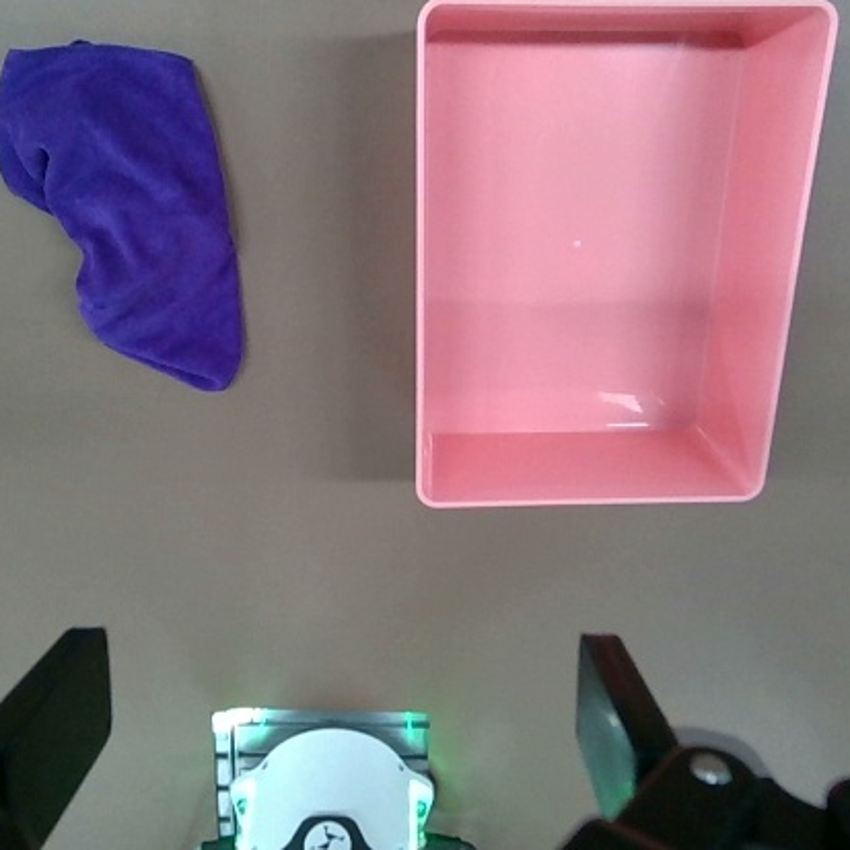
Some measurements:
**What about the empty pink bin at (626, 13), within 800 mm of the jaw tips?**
Yep.

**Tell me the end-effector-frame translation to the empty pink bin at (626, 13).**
Right: 147 mm, up: 229 mm and forward: 336 mm.

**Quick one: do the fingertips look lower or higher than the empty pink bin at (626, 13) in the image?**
Lower.

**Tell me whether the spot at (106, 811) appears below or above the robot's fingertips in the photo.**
Below.

